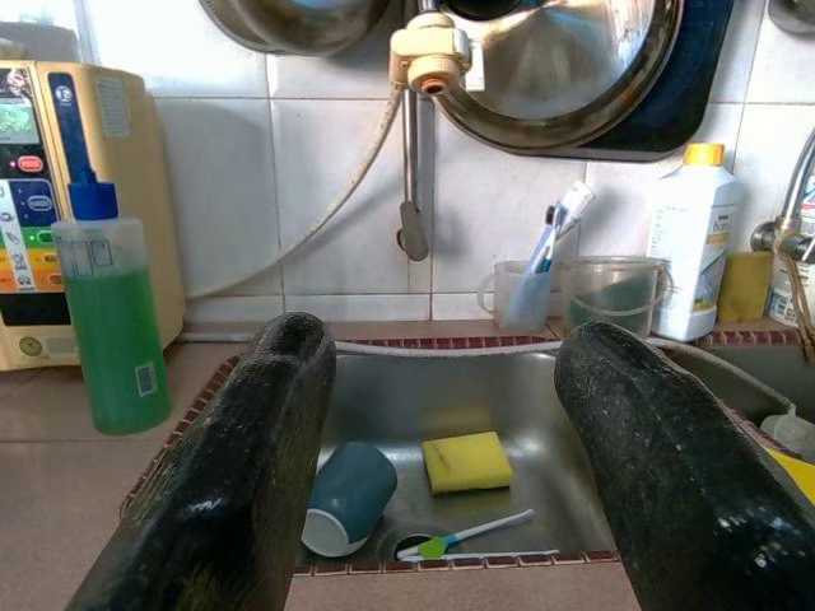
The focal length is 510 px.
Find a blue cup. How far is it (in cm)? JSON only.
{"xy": [350, 495], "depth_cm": 48.9}
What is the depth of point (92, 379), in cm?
40.2
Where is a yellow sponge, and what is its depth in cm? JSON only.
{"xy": [466, 462], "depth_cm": 59.4}
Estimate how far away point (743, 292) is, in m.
0.666
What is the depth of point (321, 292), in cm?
65.8
